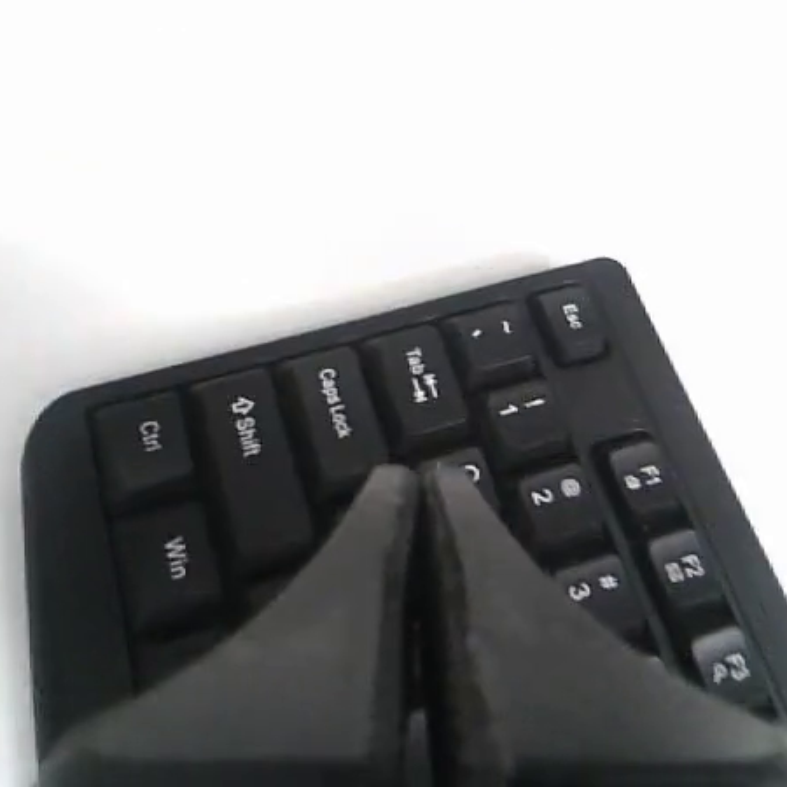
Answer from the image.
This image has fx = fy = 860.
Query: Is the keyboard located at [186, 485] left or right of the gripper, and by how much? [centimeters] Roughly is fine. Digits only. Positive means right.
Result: -5
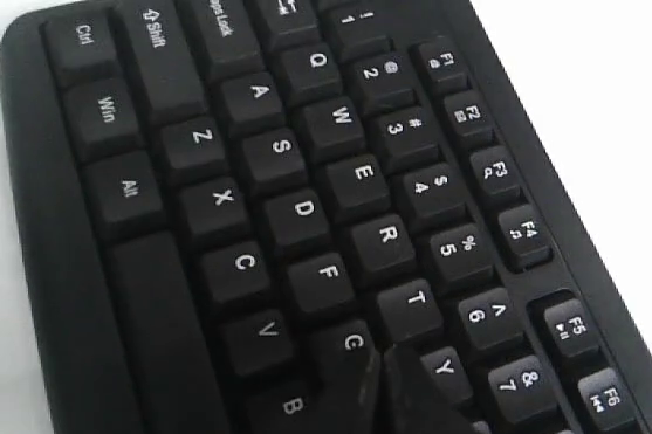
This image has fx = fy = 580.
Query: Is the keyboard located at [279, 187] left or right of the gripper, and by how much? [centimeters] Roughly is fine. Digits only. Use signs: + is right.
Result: -3
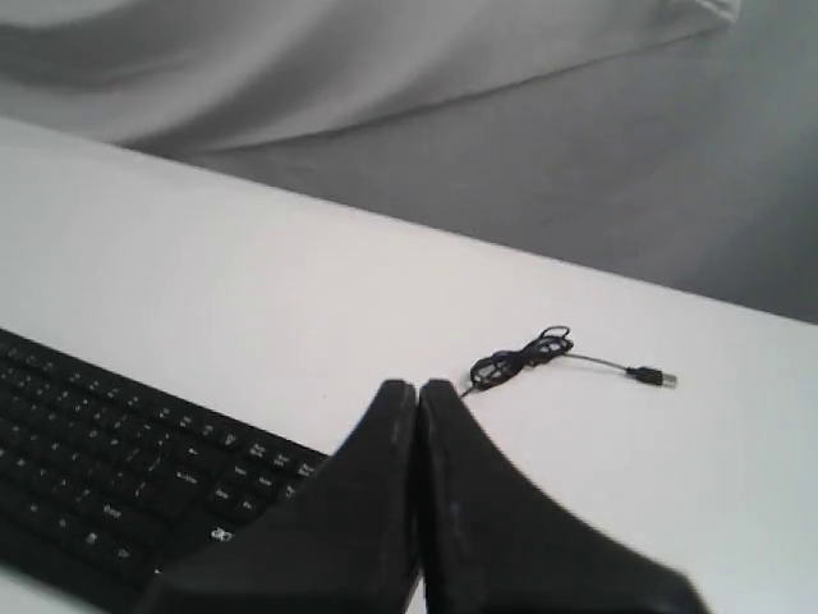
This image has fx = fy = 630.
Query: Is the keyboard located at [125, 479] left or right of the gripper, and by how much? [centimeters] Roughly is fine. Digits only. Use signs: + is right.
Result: -18
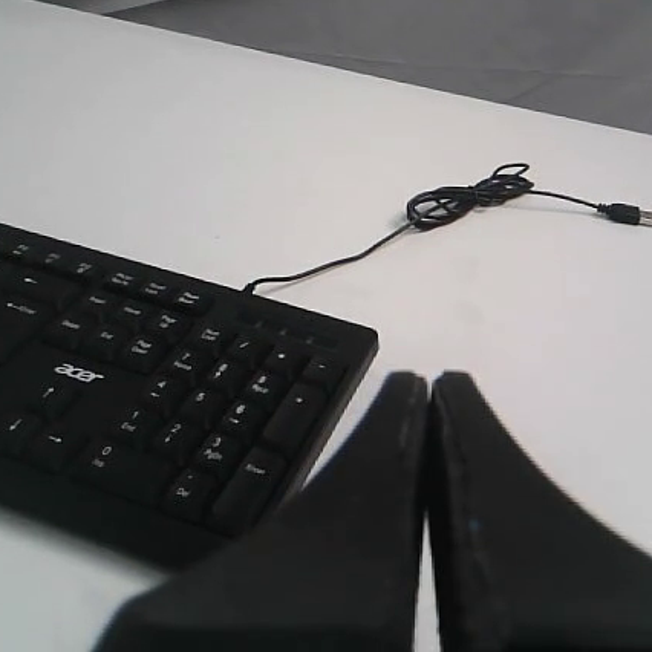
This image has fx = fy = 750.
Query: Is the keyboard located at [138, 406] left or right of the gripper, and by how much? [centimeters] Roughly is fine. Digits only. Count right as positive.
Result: -12
